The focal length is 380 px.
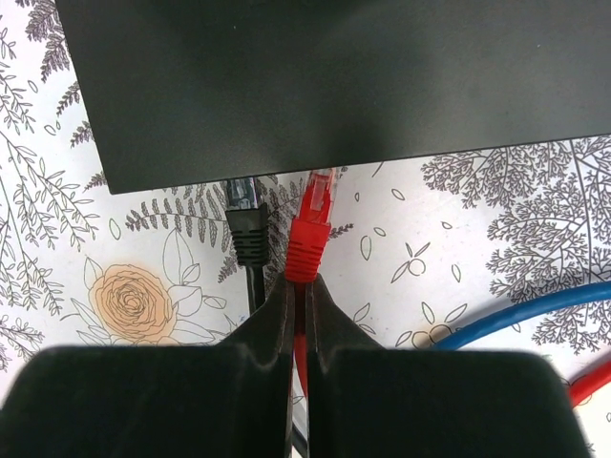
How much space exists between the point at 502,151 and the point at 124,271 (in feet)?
0.520

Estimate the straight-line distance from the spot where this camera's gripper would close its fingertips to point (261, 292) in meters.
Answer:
0.017

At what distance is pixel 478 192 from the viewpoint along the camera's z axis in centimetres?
13.3

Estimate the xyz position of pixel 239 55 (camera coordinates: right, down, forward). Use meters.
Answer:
(-0.019, -0.051, 0.106)

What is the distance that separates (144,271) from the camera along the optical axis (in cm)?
16.3

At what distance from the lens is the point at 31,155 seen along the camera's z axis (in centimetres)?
15.4

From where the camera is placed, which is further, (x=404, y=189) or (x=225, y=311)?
(x=225, y=311)

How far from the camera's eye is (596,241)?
132mm

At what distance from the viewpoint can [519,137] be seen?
10.3 centimetres

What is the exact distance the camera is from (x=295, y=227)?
12.3cm

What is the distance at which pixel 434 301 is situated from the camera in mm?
148

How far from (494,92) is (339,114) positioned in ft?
0.138

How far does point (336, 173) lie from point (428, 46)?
52mm

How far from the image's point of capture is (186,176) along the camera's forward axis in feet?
0.395

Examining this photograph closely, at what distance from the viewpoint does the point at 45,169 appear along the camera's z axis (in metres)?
0.155

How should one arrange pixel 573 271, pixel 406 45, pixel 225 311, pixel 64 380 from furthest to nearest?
pixel 225 311 > pixel 573 271 > pixel 406 45 > pixel 64 380

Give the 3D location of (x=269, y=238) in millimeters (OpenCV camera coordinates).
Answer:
(-14, 2, 150)

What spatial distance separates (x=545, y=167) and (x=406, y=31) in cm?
6.9

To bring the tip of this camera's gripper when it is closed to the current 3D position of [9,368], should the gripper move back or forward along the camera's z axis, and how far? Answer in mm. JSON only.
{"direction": "forward", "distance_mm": 44}

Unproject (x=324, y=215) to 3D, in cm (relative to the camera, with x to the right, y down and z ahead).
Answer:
(0.6, -0.6, 12.6)

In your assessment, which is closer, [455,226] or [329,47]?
[329,47]

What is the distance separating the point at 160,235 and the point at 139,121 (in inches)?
2.12

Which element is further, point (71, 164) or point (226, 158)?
point (71, 164)

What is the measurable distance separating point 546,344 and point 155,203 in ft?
0.545

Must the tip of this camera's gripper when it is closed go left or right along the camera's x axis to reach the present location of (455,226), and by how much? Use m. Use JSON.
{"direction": "right", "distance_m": 0.057}

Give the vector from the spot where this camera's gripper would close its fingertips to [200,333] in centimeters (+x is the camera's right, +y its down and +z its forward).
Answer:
(-4.6, 2.6, 2.0)

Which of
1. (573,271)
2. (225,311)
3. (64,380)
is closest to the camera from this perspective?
(64,380)
